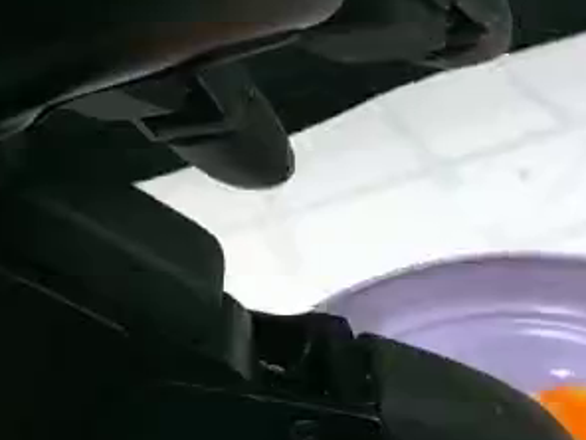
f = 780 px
Tell me the distance from the viewpoint to the spot at pixel [228, 191]. No need to be exact. Answer: 45 cm.
hey which is further back, the spot at pixel [507, 165] or the spot at pixel [456, 96] Answer: The spot at pixel [456, 96].
From this vantage point, how far off is the spot at pixel [446, 217]? No need to be exact. Answer: 39 cm.
Can you tell how far the spot at pixel [515, 280] is from the camera? No need to be exact. Answer: 30 cm.
I'd like the distance from the camera to the spot at pixel [264, 248]. No need to be exact. Answer: 40 cm.
Estimate depth: the spot at pixel [315, 292]. No need to be exact. Answer: 36 cm.
